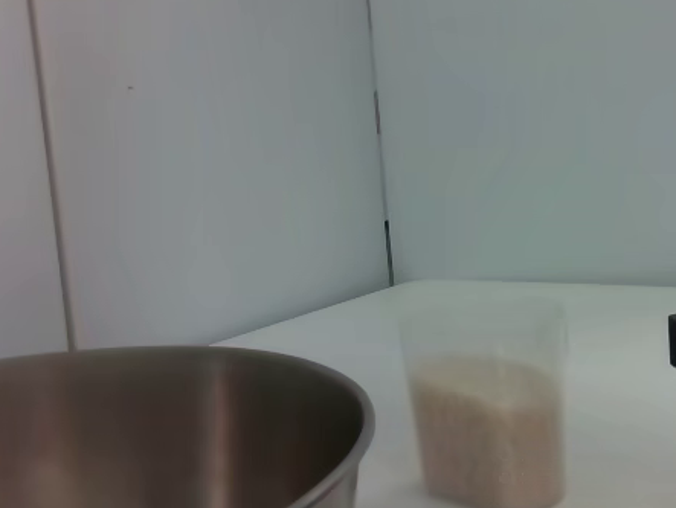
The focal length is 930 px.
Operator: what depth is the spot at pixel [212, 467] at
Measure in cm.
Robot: Roughly 32.5 cm.
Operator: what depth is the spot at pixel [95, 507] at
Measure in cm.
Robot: Roughly 31.5 cm.
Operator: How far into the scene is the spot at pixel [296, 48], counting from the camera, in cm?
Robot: Roughly 82.0 cm.
